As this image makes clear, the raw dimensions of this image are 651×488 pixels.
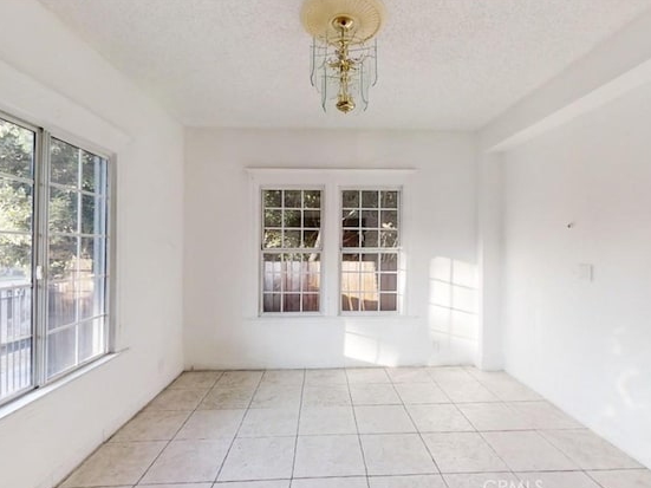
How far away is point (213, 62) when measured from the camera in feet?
8.53

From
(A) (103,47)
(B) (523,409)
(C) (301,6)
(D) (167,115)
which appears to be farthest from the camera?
(D) (167,115)

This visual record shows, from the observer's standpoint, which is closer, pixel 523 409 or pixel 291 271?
pixel 523 409

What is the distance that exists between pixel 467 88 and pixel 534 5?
103 centimetres

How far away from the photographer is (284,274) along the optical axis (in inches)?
163

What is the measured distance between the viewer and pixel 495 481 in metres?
2.08

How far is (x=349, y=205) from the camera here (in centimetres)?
412

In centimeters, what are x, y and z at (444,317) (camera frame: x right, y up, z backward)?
(140, -86, -406)

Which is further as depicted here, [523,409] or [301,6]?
[523,409]

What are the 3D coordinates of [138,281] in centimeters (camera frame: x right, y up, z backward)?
(-159, -32, -305)

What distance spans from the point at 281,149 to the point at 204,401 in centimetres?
272

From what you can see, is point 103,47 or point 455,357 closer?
point 103,47

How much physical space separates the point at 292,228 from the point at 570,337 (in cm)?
289

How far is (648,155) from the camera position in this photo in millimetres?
2176

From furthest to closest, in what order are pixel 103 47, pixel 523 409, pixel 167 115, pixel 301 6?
1. pixel 167 115
2. pixel 523 409
3. pixel 103 47
4. pixel 301 6

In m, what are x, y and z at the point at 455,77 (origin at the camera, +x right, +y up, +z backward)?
(1.04, 1.33, -2.77)

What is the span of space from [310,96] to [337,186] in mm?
1141

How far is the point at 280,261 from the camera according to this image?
13.5 feet

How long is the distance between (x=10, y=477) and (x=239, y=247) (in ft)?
8.47

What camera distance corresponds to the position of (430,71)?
267 centimetres

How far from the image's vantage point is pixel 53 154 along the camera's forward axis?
2.23 m

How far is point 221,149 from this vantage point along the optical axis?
13.3 ft

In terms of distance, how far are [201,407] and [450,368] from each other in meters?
2.69
